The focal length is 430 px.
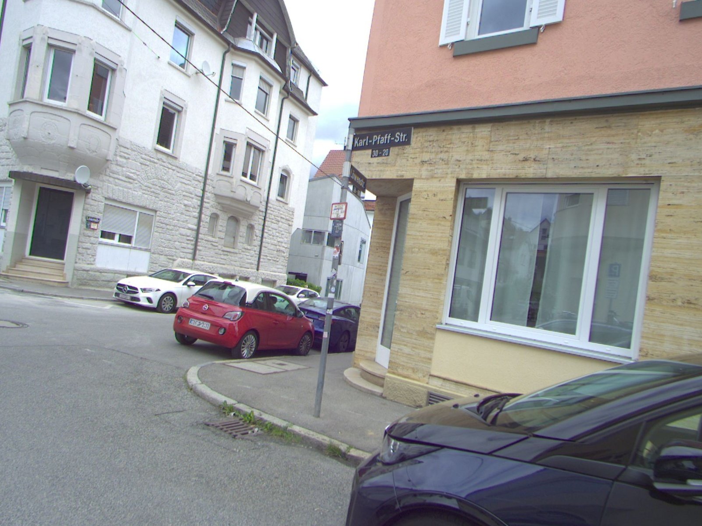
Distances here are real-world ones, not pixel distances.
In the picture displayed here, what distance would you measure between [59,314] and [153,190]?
8.44m

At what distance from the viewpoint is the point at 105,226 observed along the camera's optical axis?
15.4m

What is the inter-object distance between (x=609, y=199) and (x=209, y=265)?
1753 centimetres

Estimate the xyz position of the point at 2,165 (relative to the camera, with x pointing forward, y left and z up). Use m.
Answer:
(14.91, 12.22, 3.29)

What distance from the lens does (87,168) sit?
14.1 metres

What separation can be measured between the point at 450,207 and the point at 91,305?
10.6 metres

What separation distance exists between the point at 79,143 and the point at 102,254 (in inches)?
147

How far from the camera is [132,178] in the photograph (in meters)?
16.0

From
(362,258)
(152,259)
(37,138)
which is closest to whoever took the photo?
(37,138)

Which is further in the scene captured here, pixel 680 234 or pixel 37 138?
pixel 37 138

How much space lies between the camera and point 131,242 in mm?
16421

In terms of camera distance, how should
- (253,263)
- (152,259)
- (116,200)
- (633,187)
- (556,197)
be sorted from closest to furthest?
(633,187), (556,197), (116,200), (152,259), (253,263)

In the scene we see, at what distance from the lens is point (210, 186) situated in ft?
64.1

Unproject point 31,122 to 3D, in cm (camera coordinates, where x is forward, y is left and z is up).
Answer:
(1320, 986, 419)

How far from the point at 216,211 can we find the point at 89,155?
6.48 m

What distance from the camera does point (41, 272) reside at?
1377cm

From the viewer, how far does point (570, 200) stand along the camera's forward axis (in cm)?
558

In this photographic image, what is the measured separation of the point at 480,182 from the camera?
19.9ft

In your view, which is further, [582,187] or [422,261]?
[422,261]

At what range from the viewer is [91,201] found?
1468cm

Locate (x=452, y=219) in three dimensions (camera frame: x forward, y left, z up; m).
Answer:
(6.04, -1.40, 0.57)

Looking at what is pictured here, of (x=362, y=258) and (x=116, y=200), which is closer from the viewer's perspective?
(x=116, y=200)

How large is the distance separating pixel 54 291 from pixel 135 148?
19.7 ft
